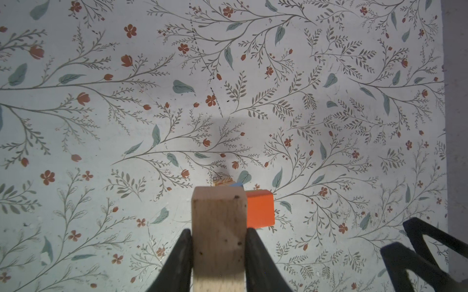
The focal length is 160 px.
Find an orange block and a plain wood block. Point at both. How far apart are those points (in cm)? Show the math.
Orange block: pixel (260, 205), depth ≈ 15.8 cm
Plain wood block: pixel (218, 204), depth ≈ 8.6 cm
Difference across the image ≈ 4.7 cm
Depth difference = 15.8 - 8.6 = 7.2 cm
Distance = sqrt(difference across the image^2 + depth difference^2) = sqrt(4.7^2 + 7.2^2) = 8.6 cm
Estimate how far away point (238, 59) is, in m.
0.260
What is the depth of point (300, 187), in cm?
28.1
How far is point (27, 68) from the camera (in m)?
0.209
